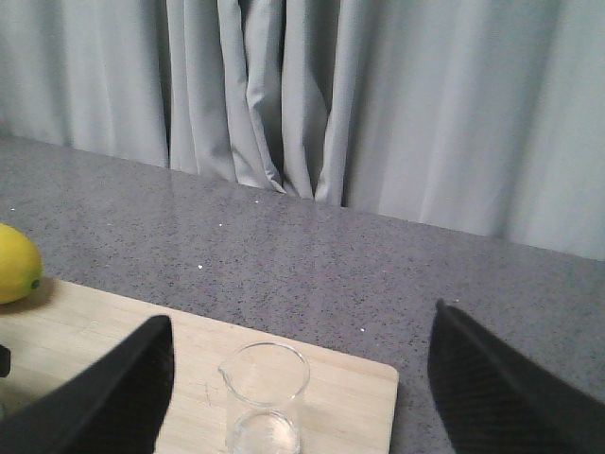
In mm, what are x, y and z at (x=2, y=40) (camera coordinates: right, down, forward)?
(-487, -283, 746)

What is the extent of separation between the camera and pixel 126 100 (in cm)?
72.2

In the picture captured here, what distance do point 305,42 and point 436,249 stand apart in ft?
1.000

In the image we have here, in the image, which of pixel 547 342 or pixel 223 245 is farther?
pixel 223 245

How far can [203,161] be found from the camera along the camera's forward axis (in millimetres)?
715

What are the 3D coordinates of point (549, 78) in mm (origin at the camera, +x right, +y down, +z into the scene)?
(285, -161, 546)

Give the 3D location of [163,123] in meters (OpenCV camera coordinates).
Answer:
(-0.225, -0.147, 0.733)

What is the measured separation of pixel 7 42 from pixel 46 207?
344 millimetres

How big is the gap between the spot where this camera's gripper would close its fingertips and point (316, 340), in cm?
29.8

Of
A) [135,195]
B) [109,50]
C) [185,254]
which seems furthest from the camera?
[109,50]

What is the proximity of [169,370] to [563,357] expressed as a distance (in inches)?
16.12

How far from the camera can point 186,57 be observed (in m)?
0.641

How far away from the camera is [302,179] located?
671mm

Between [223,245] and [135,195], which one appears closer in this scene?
[223,245]

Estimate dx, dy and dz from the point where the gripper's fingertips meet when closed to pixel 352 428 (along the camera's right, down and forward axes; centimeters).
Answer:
(2.9, 10.6, 18.6)

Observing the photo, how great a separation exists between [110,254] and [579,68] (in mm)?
560

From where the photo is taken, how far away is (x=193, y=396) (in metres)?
0.317

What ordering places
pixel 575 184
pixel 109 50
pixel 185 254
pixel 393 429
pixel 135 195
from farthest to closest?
1. pixel 109 50
2. pixel 135 195
3. pixel 575 184
4. pixel 185 254
5. pixel 393 429

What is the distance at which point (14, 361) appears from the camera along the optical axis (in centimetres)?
33.2

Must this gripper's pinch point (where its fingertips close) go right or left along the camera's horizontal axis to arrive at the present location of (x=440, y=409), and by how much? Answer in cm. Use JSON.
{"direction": "right", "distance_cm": 3.2}

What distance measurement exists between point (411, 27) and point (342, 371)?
0.425m

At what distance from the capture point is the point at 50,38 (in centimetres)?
74.4

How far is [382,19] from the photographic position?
0.573 meters

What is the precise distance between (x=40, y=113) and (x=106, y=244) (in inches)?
16.14

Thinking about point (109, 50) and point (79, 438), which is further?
point (109, 50)

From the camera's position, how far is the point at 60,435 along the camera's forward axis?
0.216 ft

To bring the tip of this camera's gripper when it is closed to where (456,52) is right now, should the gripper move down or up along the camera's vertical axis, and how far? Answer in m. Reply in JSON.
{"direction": "up", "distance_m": 0.224}
